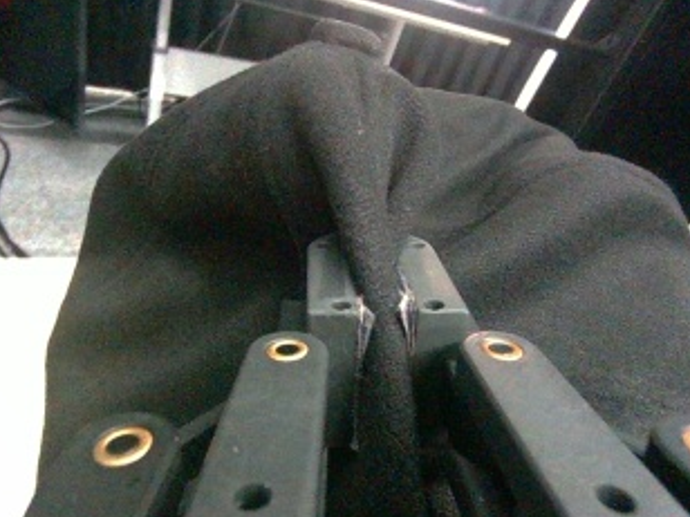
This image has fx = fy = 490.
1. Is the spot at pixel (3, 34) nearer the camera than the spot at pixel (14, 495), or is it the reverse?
spot at pixel (14, 495)
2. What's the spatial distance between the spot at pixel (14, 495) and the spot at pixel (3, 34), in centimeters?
166.6
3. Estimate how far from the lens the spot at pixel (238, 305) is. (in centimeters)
12.6
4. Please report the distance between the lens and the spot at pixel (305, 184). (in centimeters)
11.0
